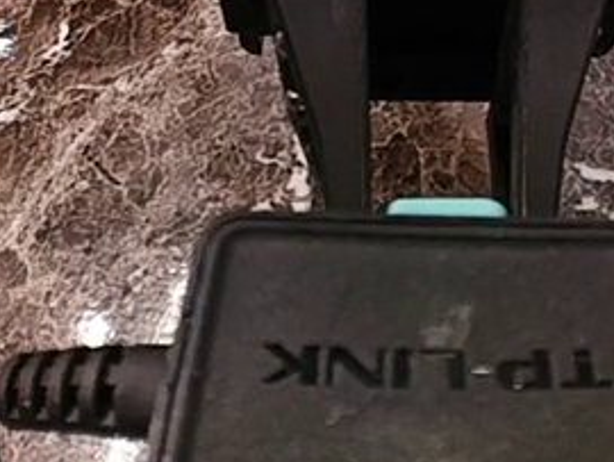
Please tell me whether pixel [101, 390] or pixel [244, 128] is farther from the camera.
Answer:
Pixel [244, 128]
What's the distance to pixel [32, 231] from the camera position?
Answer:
25.1cm
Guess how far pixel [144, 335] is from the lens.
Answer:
22.1cm
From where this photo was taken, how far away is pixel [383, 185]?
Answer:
24.5cm
